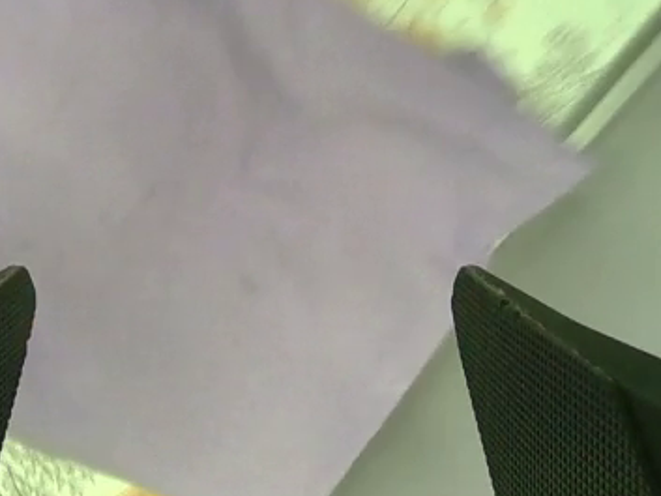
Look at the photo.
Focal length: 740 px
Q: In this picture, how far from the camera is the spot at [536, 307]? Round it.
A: Approx. 12 cm
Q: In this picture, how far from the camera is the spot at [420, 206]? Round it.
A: Approx. 33 cm
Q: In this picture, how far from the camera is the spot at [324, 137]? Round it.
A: Approx. 31 cm
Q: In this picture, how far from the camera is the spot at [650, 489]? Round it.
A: Approx. 8 cm
